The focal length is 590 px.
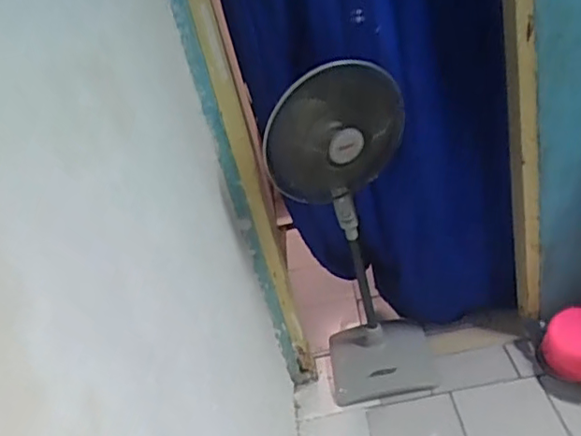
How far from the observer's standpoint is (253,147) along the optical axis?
5.901ft

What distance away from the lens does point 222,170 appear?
1589 millimetres

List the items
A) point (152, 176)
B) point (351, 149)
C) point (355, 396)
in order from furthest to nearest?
point (355, 396) > point (152, 176) > point (351, 149)

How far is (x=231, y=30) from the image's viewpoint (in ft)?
5.145

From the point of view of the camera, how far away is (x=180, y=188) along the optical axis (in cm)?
167.4

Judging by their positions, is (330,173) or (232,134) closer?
(330,173)

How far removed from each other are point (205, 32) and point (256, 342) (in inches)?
35.97

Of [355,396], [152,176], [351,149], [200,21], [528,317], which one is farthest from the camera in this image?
[528,317]

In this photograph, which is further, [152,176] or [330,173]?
[152,176]

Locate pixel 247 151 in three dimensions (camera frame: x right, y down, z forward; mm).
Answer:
(-132, -205, 1816)

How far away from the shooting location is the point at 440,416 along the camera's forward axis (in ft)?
5.931

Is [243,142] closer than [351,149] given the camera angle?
No

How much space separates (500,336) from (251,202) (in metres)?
1.073

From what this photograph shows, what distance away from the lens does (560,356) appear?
6.231ft

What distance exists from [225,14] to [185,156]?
390 millimetres

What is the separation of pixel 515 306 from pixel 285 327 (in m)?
0.893

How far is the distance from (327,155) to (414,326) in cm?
82.2

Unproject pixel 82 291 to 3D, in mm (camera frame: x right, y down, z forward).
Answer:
(-714, 252, 2040)

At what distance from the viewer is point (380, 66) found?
4.184 ft

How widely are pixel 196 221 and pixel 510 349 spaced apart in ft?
4.069

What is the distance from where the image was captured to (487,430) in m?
1.760

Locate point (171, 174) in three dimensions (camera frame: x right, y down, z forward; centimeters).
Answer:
(-32.8, -12.0, 164.0)

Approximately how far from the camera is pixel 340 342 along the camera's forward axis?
1.968m
